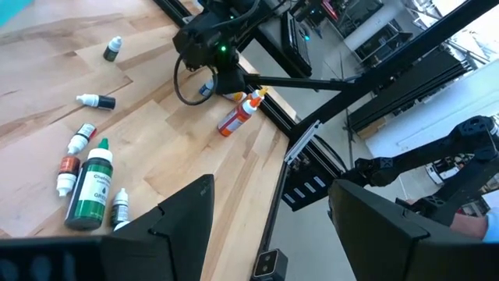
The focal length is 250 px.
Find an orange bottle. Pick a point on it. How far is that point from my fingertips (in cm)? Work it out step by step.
Where the fingertips would meet: pixel (275, 188), depth ≈ 11.0 cm
Orange bottle: pixel (237, 117), depth ≈ 51.1 cm
Ahead = object depth − fingertip depth = 51.1 − 11.0 = 40.1 cm
Right of the fingertips ≈ -3.9 cm
Down from the fingertips ≈ -7.2 cm
Straight-line distance = √(ahead² + right² + down²) = √(40.1² + (-3.9)² + (-7.2)²) = 40.9 cm
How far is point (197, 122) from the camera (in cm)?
51.2
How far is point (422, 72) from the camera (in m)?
3.302
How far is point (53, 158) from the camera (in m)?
0.300
